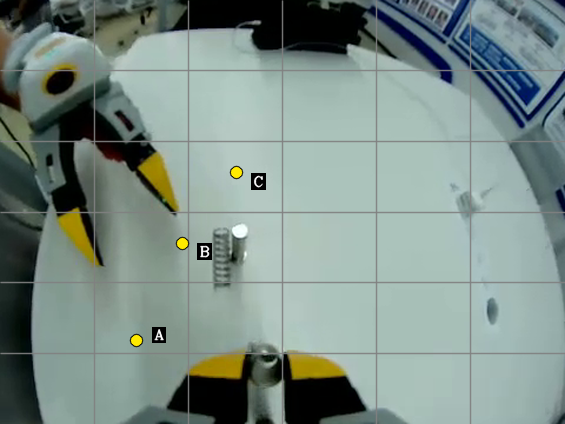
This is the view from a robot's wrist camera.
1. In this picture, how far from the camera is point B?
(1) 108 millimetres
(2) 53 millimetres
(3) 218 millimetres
3
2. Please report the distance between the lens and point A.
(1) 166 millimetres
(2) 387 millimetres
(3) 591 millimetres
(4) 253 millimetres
1
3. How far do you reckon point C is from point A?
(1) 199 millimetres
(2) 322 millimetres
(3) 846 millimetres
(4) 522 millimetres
1
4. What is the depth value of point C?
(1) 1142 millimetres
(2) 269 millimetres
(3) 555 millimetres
2
